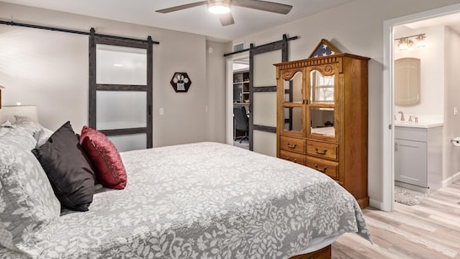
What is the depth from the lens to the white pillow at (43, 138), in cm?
179.7
